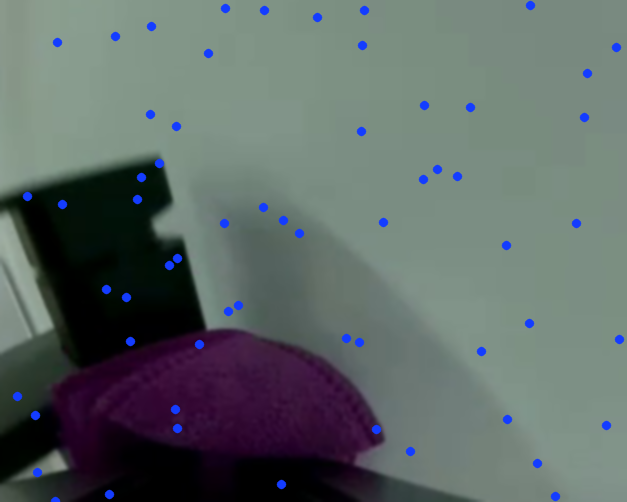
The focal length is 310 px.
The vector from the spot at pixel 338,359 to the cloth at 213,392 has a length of 6.5 centimetres.
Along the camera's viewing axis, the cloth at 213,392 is 8.4 centimetres out.
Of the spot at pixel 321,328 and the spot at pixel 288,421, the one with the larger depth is the spot at pixel 321,328.
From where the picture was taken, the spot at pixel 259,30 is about 10.3 centimetres away.
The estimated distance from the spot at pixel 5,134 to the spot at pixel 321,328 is 51.7 centimetres.
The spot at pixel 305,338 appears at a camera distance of 14.1 centimetres.
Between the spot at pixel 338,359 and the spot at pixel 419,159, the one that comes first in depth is the spot at pixel 419,159.
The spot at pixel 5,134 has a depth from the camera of 31.2 centimetres.
